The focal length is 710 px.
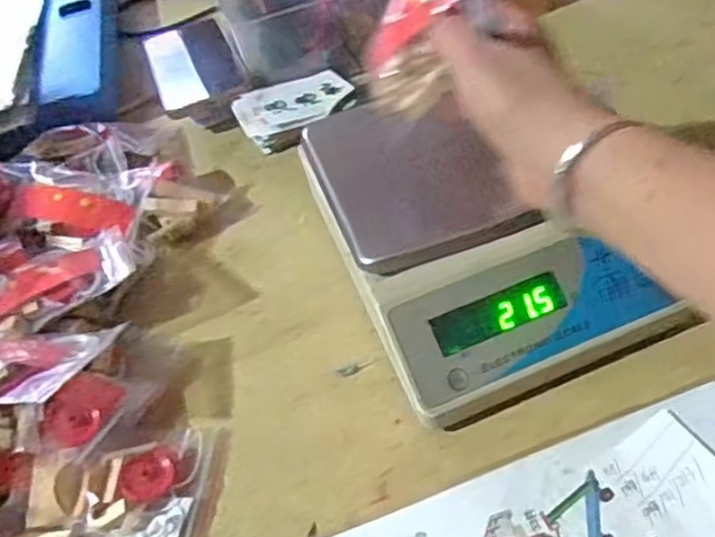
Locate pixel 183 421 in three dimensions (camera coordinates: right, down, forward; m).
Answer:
(-0.106, 0.096, 0.458)

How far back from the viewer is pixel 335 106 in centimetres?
61.4

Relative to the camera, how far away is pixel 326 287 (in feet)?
1.680

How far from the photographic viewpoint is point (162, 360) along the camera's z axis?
49.2cm

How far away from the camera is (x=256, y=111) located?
62.5cm

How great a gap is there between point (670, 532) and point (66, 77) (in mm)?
618

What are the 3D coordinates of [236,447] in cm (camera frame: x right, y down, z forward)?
(-7.1, 11.0, 44.4)

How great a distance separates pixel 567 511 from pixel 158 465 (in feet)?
0.781

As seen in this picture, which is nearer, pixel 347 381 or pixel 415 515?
pixel 415 515

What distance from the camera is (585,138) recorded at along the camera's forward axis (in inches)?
12.43

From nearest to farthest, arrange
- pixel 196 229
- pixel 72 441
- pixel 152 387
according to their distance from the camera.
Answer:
pixel 72 441, pixel 152 387, pixel 196 229

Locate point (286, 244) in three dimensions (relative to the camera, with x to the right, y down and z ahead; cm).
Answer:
(-5.1, -1.8, 54.6)

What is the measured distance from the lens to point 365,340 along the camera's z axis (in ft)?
1.569

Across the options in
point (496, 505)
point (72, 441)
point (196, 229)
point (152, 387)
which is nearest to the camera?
point (496, 505)

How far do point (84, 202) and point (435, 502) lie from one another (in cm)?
33.8

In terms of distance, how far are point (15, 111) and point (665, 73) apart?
0.563 m

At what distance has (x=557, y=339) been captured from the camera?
1.350 feet

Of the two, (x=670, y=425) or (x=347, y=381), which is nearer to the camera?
(x=670, y=425)

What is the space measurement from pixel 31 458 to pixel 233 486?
11.3 cm

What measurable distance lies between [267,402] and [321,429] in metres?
0.043

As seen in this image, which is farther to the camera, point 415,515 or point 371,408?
point 371,408

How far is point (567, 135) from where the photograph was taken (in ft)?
1.046

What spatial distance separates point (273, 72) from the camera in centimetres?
66.7
